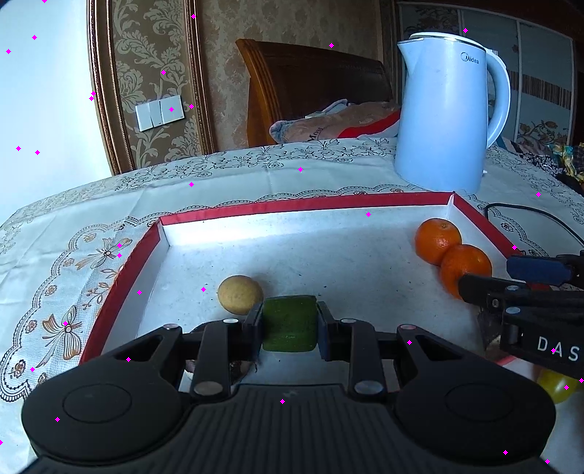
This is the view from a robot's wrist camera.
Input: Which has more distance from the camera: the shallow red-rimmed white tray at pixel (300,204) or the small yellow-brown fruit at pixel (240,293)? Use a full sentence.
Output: Of the small yellow-brown fruit at pixel (240,293) and the shallow red-rimmed white tray at pixel (300,204), the one sitting further away is the shallow red-rimmed white tray.
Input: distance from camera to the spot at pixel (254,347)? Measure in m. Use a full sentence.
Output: In camera coordinates, the spot at pixel (254,347) has a depth of 0.105 m.
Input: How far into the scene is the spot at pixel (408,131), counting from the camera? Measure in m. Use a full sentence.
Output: Along the camera's viewing axis, the spot at pixel (408,131) is 0.348 m out.
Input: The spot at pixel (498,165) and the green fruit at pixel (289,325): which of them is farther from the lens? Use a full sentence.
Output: Of the pair the spot at pixel (498,165) and the green fruit at pixel (289,325), the one farther out is the spot at pixel (498,165).
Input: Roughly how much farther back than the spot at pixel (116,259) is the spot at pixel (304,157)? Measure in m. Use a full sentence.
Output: The camera's distance to the spot at pixel (304,157) is greater than its distance to the spot at pixel (116,259) by 0.216 m.
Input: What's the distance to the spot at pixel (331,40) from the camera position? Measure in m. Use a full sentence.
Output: The range from the camera to the spot at pixel (331,40) is 1.464 m.
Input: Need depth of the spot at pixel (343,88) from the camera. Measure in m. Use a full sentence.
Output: The spot at pixel (343,88) appears at a camera distance of 1.527 m.
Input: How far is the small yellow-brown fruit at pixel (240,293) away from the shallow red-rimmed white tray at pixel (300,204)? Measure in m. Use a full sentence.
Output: The small yellow-brown fruit at pixel (240,293) and the shallow red-rimmed white tray at pixel (300,204) are 0.115 m apart.
